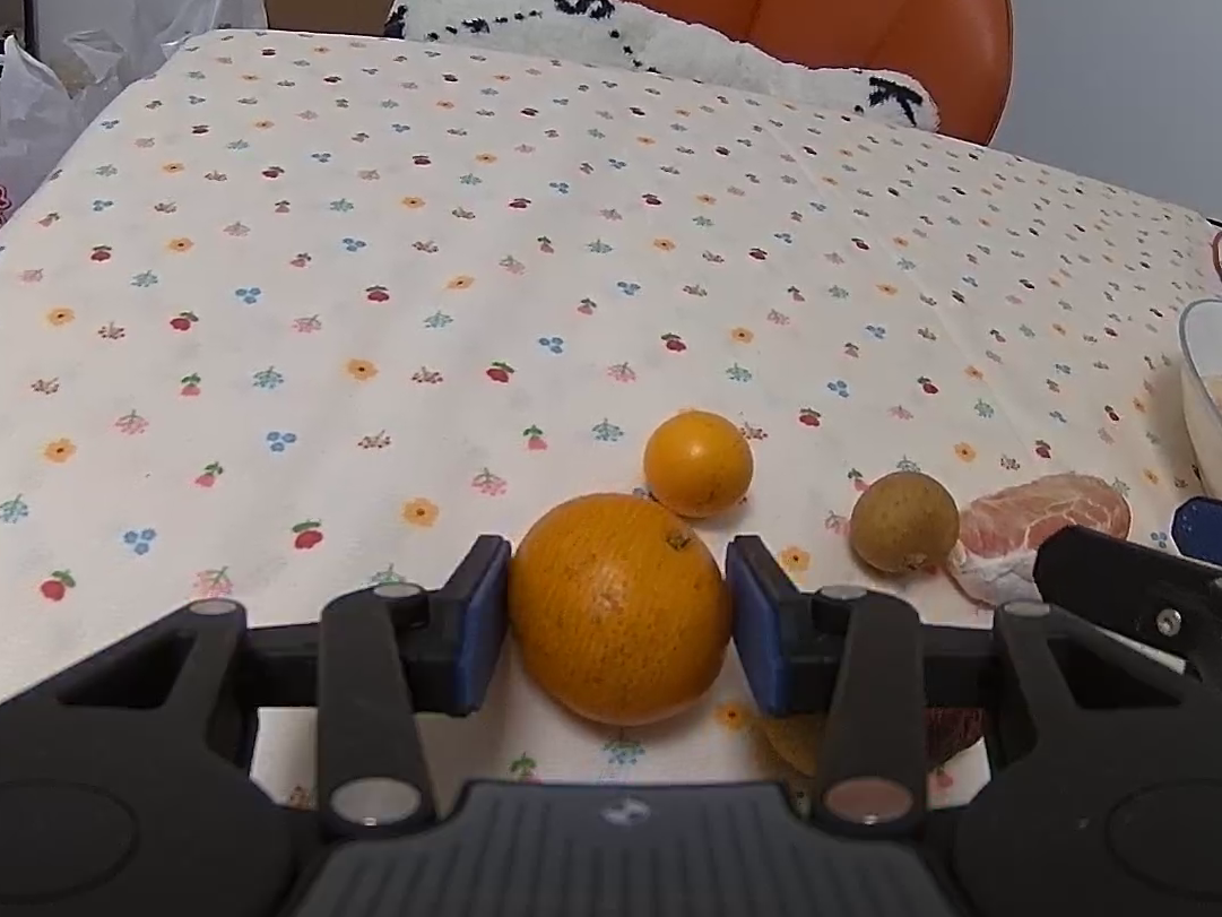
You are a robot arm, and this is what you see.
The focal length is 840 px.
Ranking the large orange near (x=618, y=597) and the small orange near (x=700, y=459) by distance from the camera, which comes out farther? small orange
the depth at the brown round fruit near (x=907, y=520)? In m, please. Just the number. 0.19
What's the large orange near (x=618, y=597)'s width? In m, please. Just the number. 0.04
